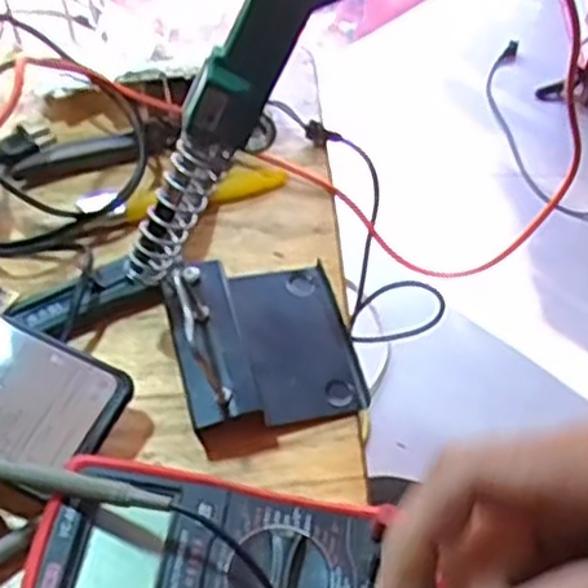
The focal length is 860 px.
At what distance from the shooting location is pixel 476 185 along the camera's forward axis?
1.38 metres

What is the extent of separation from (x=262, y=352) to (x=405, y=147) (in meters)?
1.02

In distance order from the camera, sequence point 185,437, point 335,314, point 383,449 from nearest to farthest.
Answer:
point 185,437 → point 335,314 → point 383,449

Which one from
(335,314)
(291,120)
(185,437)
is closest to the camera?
(185,437)

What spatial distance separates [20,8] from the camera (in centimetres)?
143.1

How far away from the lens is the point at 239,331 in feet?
1.61

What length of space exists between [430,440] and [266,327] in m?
0.63

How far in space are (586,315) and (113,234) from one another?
83.4 centimetres

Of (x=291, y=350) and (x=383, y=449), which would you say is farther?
(x=383, y=449)

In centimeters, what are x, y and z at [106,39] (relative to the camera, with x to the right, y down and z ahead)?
(-32.1, -43.7, 152.5)

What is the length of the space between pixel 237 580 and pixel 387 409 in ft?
2.39

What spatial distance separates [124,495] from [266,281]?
0.648 ft

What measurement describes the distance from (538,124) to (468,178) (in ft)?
0.57

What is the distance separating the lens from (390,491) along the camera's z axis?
2.285 ft

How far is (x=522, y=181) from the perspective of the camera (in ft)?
4.55

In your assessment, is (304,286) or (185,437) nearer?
(185,437)

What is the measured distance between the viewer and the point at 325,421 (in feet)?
1.54

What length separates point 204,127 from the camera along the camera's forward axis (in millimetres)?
416

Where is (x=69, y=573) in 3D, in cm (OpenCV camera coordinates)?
(-9.6, 12.0, 36.8)

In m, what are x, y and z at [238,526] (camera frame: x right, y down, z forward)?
(-0.025, 0.106, 0.387)

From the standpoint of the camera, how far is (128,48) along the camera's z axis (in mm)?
1533

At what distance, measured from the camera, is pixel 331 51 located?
1.57 m
